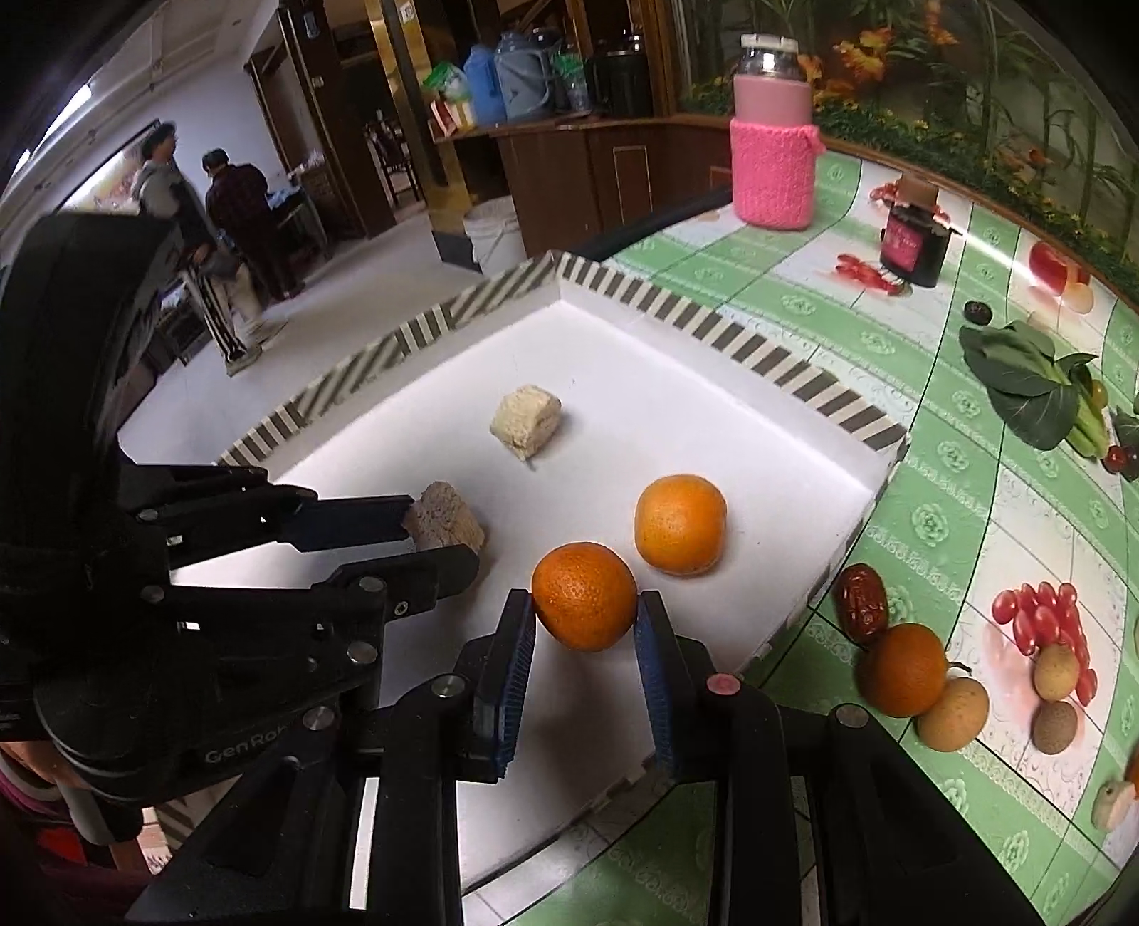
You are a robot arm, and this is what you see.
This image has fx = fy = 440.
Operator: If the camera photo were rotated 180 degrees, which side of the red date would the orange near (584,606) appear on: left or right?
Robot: right
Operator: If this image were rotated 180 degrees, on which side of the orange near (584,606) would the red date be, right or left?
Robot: left
